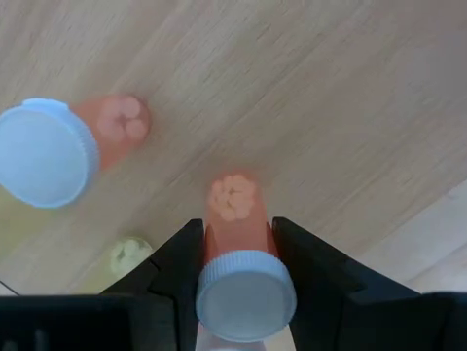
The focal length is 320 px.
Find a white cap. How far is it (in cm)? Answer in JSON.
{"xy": [41, 142], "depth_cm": 7.0}
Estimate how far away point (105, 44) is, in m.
0.121
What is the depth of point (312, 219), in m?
0.137
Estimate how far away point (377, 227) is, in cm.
13.5
